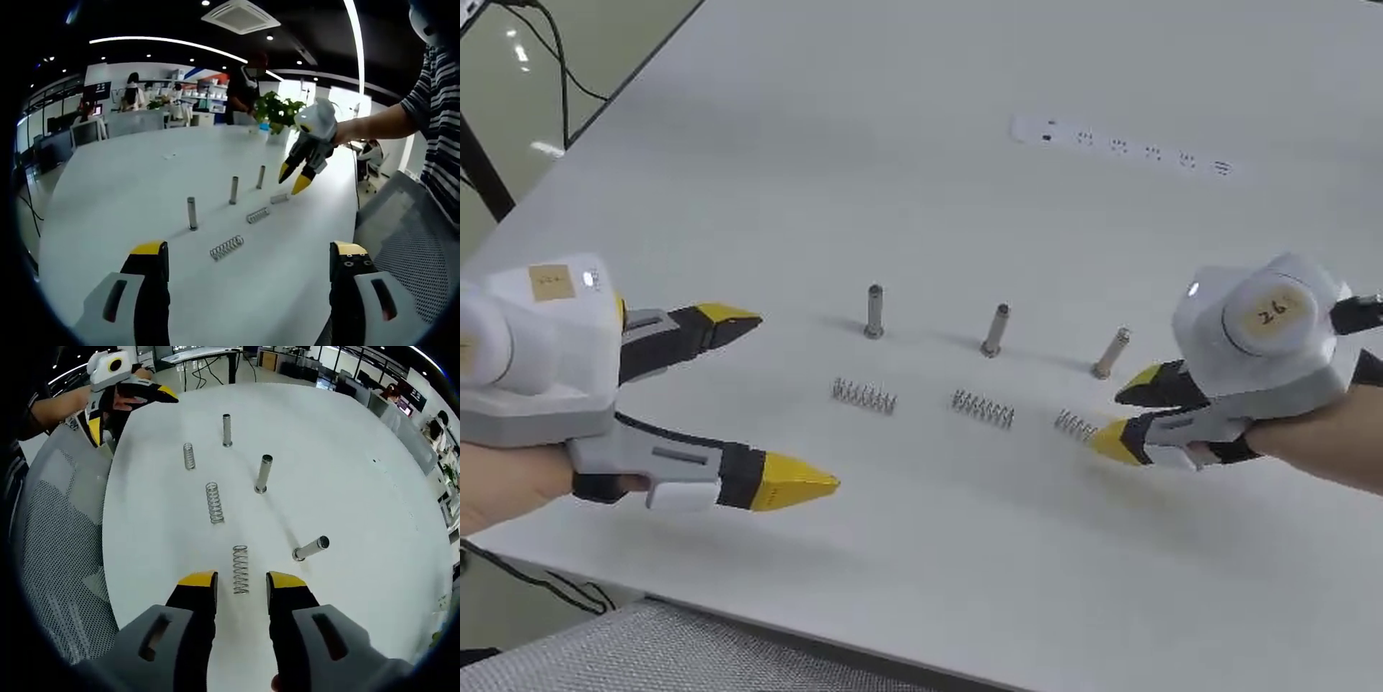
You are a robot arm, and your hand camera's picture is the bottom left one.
Could you estimate how far the leaning pin located at (311, 548) is from the camera? Report lengths in cm.
=> 13.0
Depth of the spot at (346, 583) from the viewer? Report lengths in cm.
=> 14.4
Would you say the spot at (136, 437) is behind the spot at (262, 539), depth-wise, from the camera's view?
=> yep
For this photo, is the spot at (220, 535) or the spot at (134, 450) closer to the camera?
=> spot at (220, 535)
Depth of the spot at (336, 411) from the viewer? Report lengths in cm.
=> 45.1
Guess how far the spot at (268, 400) is from the lens. Report lengths in cm.
=> 40.0
